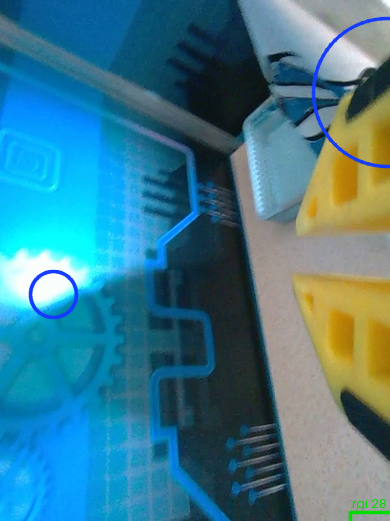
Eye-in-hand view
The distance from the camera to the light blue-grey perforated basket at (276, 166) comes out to 794 millimetres.
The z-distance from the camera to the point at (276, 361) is 701 millimetres.
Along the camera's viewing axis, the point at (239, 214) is 908 millimetres out.
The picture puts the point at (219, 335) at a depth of 695 millimetres.
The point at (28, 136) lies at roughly 607 millimetres from the camera.
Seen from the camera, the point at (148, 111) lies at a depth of 833 millimetres.
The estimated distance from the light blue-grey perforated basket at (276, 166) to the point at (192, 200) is 227 millimetres.
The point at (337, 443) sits 560 millimetres from the camera.
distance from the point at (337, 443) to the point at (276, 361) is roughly 190 millimetres
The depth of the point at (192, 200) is 818 millimetres.
